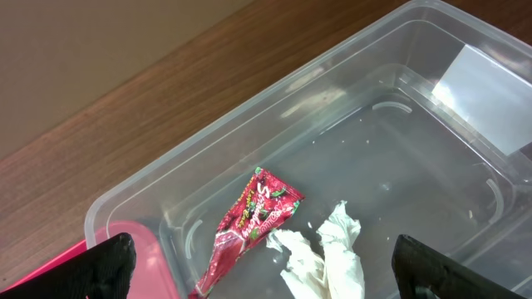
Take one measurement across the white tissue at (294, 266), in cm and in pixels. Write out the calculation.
Actual size ≈ 3.3 cm
Opposite edges: (281, 273), (317, 255)
Size in the image = √((317 - 281)² + (273 - 255)²) = 40 px
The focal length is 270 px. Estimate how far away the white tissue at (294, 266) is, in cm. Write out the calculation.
Distance = focal length · actual size / size in the image = 270 · 3.3 / 40 = 22.3 cm
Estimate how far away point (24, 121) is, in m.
0.36
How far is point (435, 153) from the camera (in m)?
0.25
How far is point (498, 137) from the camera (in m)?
0.22
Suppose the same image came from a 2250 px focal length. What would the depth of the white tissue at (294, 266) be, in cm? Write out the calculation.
Distance = focal length · actual size / size in the image = 2250 · 3.3 / 40 = 185.6 cm
